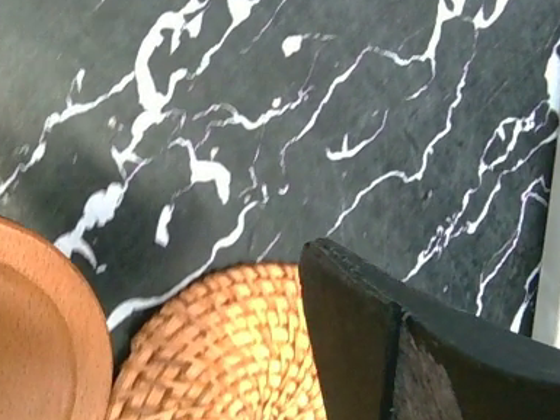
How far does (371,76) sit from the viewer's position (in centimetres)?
21.3

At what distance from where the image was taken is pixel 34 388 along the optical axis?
0.514 feet

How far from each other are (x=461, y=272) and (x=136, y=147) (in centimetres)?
13.4

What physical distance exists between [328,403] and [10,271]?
0.080 metres

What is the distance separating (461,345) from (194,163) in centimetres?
11.0

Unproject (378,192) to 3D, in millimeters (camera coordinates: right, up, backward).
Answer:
(32, 6, -221)

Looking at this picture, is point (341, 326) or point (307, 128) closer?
point (341, 326)

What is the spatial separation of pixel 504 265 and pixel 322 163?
94mm

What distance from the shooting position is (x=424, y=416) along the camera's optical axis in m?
0.090

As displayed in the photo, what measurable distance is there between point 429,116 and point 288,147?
0.058 meters

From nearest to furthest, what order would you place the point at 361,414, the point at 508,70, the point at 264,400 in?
1. the point at 361,414
2. the point at 264,400
3. the point at 508,70

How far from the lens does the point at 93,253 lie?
0.554 feet

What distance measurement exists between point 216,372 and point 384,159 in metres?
0.090

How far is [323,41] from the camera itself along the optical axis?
0.202m

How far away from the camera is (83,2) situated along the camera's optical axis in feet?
0.519

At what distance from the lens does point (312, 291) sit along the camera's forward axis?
145 mm

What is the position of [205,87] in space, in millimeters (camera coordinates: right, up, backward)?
(-22, 35, -181)

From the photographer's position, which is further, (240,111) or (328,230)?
(328,230)

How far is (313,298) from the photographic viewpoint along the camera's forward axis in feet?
0.469

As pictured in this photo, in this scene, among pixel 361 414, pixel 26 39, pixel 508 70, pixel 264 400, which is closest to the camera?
pixel 361 414

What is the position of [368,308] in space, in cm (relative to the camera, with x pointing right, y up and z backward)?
(1.4, -1.6, -10.9)

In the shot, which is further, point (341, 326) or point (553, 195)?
point (553, 195)

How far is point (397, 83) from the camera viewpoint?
22.0 centimetres
